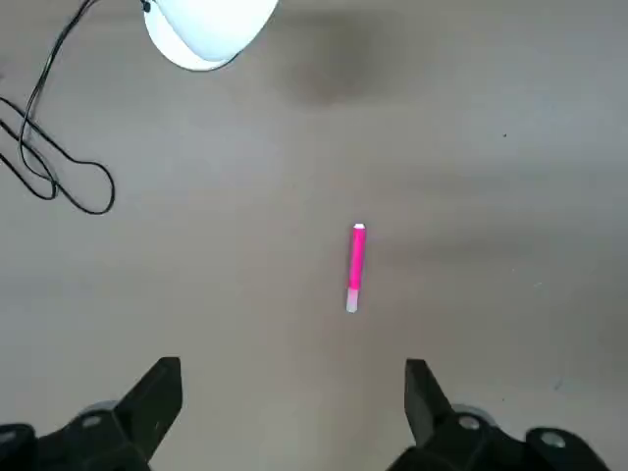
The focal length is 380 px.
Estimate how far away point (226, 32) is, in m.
0.25
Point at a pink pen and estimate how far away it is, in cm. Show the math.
Position in the image: (358, 239)
Edge pixels: (352, 312), (360, 224)
Apparent span = sqrt((360 - 352)^2 + (312 - 224)^2) = 88 px
True span: about 13.3 cm
Depth = focal length * true span / apparent span = 380 * 13.3 / 88 = 57.4 cm
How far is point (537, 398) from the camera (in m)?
0.60
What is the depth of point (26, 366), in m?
0.62
